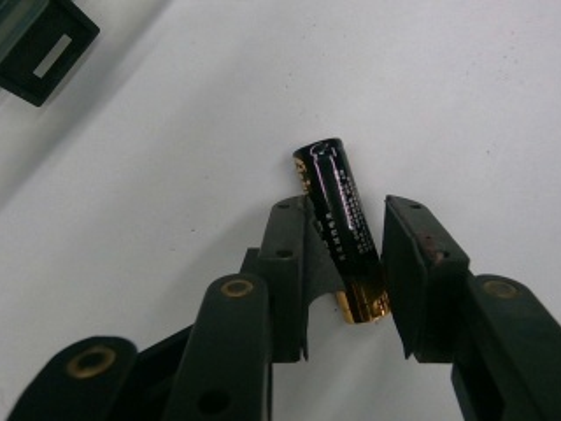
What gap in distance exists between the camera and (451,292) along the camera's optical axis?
0.227 ft

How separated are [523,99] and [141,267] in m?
0.126

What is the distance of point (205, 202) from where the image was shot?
0.362 feet

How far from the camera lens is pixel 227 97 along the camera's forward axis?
11.2 cm

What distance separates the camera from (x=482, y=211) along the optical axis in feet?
0.367

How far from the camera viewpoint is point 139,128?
0.364 feet

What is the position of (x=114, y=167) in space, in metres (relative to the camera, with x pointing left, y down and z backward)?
(0.046, -0.012, -0.110)

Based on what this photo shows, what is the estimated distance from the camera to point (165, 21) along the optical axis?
0.112 metres

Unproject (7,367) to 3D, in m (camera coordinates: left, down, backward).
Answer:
(0.073, 0.042, -0.108)

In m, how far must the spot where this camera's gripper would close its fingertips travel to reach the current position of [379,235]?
0.014

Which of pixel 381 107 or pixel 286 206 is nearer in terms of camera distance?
pixel 286 206

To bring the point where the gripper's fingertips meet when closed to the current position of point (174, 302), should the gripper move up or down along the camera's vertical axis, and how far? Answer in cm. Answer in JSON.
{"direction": "down", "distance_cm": 1.8}

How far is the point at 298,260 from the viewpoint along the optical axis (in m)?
0.072

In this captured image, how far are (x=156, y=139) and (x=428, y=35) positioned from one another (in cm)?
8.7

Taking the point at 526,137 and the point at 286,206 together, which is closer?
the point at 286,206

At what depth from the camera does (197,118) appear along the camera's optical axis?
111mm

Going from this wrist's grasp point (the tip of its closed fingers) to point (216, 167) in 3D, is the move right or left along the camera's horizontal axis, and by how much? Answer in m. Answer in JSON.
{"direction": "left", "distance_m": 0.036}

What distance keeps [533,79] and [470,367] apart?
0.097m

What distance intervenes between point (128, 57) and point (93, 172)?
34 mm

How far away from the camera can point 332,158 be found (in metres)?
0.090

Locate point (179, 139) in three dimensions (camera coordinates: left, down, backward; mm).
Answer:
(28, -20, -111)

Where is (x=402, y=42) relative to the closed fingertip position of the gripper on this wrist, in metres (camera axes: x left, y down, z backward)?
(-0.019, -0.059, -0.001)

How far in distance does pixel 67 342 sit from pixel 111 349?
2.42 inches

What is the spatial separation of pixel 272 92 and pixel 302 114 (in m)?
0.011
